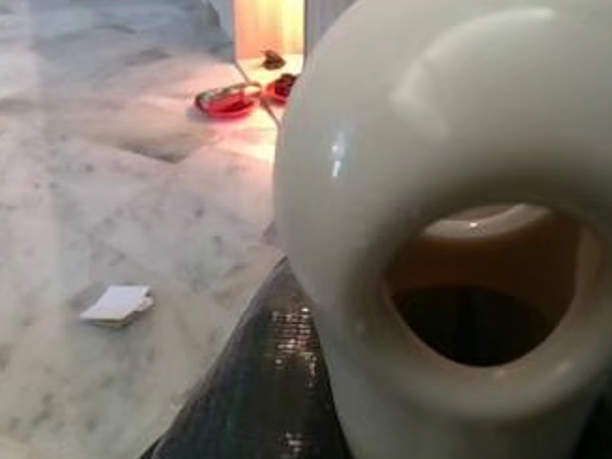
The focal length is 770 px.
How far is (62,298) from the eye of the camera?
1329 mm

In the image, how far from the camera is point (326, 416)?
6.5 centimetres

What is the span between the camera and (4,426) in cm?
109.4

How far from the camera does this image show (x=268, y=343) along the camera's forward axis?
0.071 meters

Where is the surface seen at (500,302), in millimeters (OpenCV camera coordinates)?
(17, 6, 65)

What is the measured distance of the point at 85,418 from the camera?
110.6 cm

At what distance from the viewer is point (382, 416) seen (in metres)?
0.059

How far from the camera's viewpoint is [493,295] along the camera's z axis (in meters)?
0.065

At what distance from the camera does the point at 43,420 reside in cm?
110.3

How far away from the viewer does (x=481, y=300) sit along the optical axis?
0.066m
